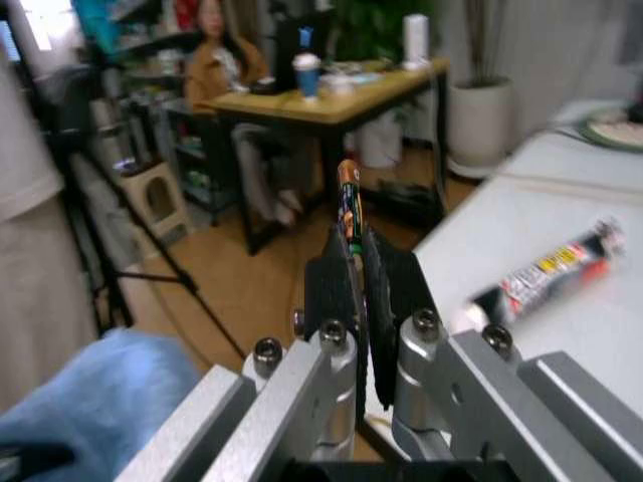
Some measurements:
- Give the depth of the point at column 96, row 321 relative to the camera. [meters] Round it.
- 0.72 m.
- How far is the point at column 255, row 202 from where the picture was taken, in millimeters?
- 2025 mm.
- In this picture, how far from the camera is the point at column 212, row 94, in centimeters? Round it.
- 207 cm.
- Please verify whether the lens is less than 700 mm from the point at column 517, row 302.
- Yes.
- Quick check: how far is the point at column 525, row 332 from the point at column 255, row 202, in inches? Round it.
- 73 in.
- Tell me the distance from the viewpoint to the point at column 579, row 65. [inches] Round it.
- 79 in.
